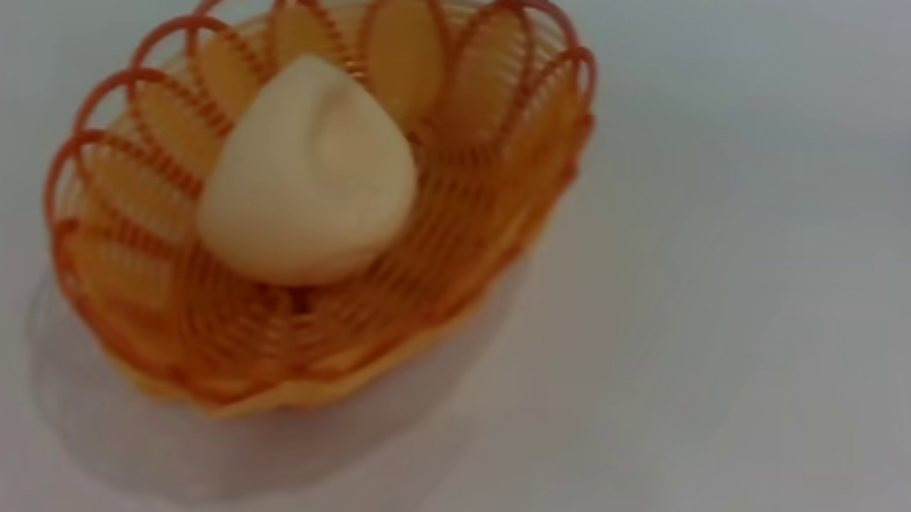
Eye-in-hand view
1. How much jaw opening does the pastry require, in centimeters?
6.0 centimetres.
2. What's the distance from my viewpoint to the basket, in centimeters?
30.4 centimetres.
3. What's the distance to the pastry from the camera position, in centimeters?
32.7 centimetres.
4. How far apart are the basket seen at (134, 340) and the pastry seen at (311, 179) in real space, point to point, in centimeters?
6.0 centimetres.
